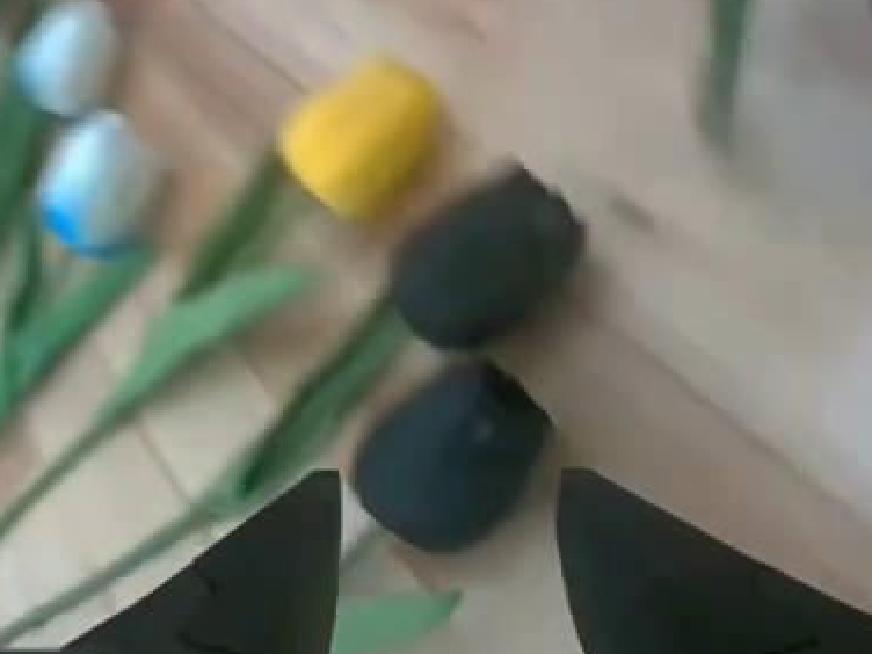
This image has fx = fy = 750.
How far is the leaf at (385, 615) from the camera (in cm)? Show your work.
Actual size ≈ 1.4 cm
Edges: (377, 596), (399, 647)
Size in pixels = √((399 - 377)² + (647 - 596)²) = 56 px
Depth = focal length · actual size / size in pixels = 750 · 1.4 / 56 = 18.8 cm
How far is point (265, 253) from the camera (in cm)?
24.0
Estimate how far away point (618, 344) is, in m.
0.17
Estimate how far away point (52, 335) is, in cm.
27.8
